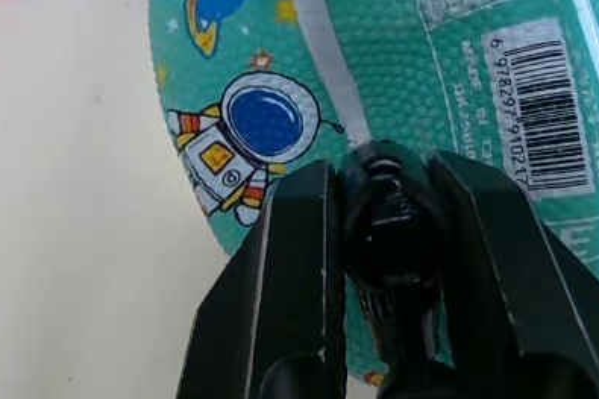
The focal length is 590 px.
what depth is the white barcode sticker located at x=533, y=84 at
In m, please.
0.11m or so.
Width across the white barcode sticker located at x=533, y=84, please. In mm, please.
I'd say 14mm.
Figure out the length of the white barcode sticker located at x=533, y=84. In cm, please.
around 3cm
